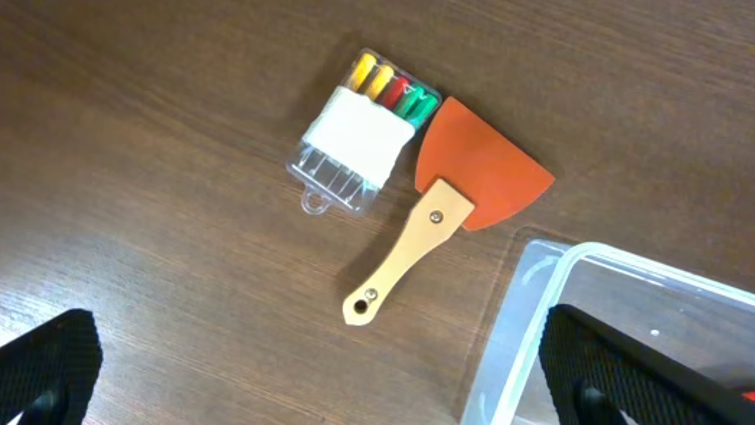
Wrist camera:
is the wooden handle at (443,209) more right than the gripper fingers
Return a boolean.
true
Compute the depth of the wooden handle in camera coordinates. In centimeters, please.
roughly 34.8 cm
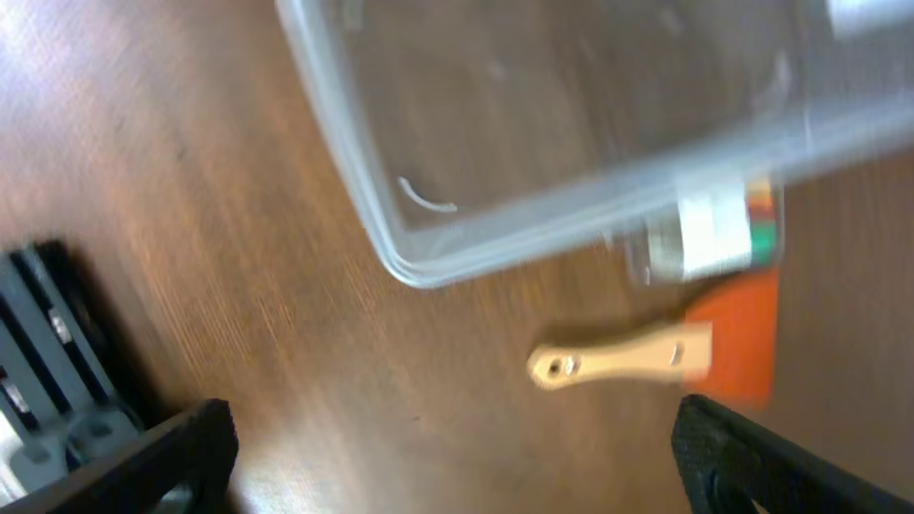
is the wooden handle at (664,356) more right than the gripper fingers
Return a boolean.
true
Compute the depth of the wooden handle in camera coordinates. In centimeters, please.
roughly 32.0 cm
